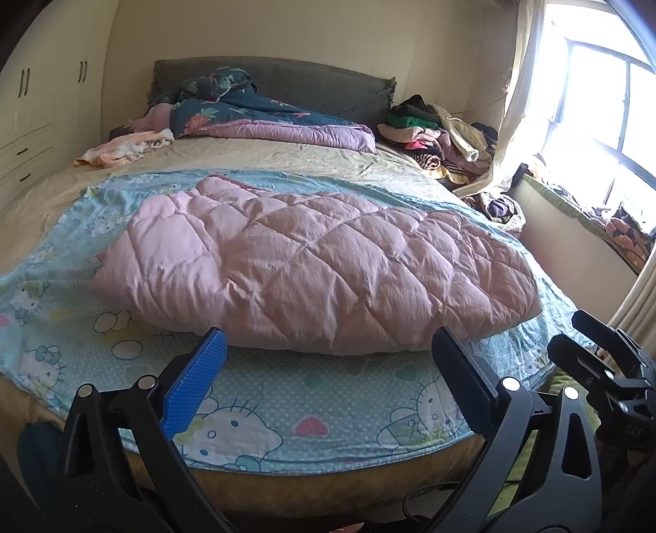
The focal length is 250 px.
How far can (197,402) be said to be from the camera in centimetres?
7.6

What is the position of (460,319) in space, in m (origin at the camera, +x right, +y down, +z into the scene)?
(0.154, 0.067, 0.260)

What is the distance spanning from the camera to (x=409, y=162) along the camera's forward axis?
1.366 m

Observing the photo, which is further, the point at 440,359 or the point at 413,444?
the point at 413,444

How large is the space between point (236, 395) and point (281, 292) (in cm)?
11.7

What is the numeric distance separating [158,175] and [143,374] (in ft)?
2.045

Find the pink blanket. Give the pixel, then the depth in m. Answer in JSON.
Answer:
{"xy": [312, 263], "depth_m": 0.239}

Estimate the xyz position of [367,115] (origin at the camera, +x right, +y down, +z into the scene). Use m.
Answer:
(0.353, -1.278, 1.942)

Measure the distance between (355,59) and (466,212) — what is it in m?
1.981

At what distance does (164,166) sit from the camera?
686 millimetres

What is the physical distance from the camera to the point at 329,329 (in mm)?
228

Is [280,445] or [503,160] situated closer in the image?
[280,445]

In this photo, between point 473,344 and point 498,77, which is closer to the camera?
point 473,344

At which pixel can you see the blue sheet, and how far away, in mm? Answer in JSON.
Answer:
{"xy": [287, 406], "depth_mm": 218}

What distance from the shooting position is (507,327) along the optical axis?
0.282m

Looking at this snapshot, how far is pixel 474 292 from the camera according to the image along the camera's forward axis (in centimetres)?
28.0

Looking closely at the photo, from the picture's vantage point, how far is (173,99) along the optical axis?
1.183 m

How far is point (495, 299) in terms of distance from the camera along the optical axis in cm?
29.3

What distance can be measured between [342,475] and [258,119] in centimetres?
146.2
